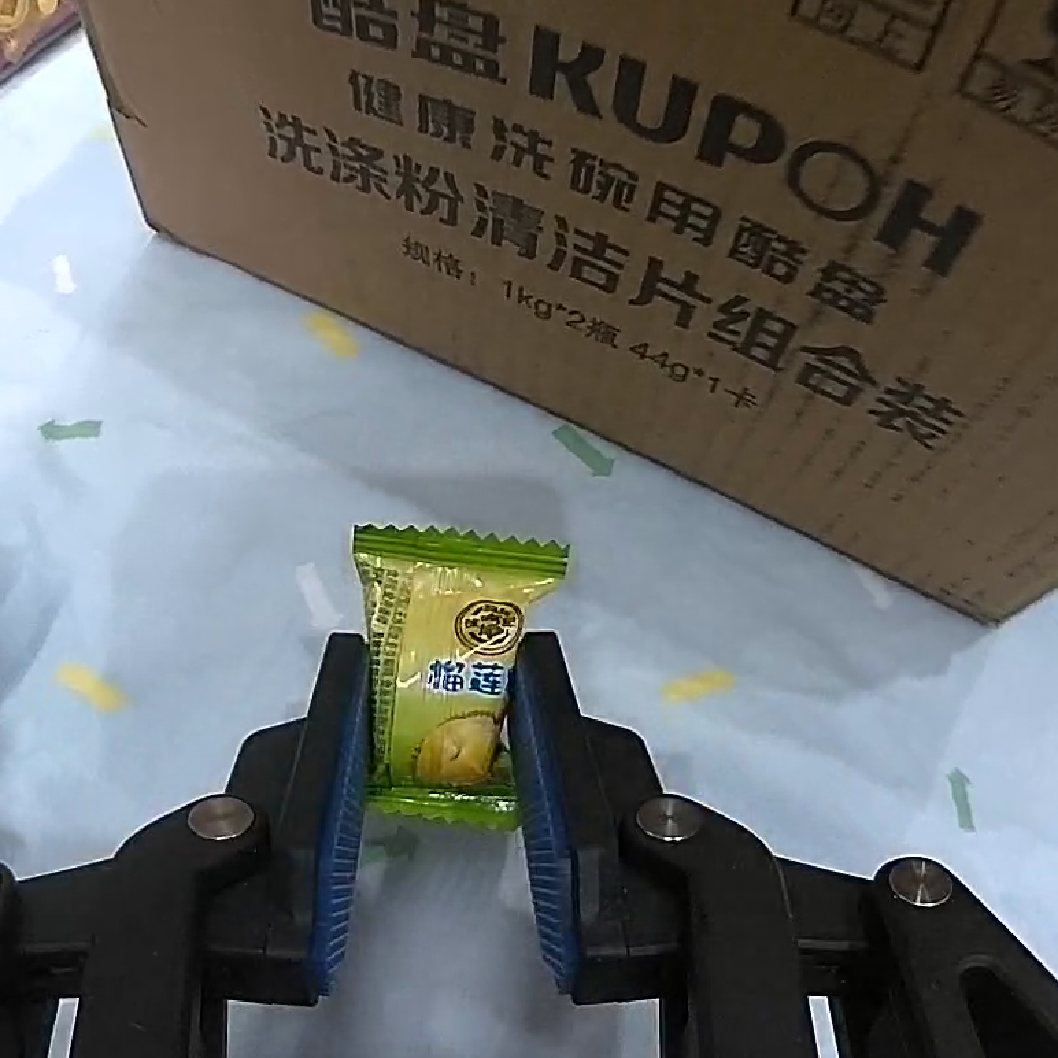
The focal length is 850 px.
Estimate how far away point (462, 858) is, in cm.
13.4
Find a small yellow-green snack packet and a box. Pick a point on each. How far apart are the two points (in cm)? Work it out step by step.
Small yellow-green snack packet: pixel (446, 598), depth ~ 11.8 cm
Box: pixel (751, 54), depth ~ 9.0 cm
Offset across the image ~ 7.8 cm
Depth offset = 11.8 - 9.0 = 2.8 cm
Distance = sqrt(offset across the image**2 + depth offset**2) = sqrt(7.8**2 + 2.8**2) = 8.3 cm
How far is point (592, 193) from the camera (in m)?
0.123
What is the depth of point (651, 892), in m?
0.069
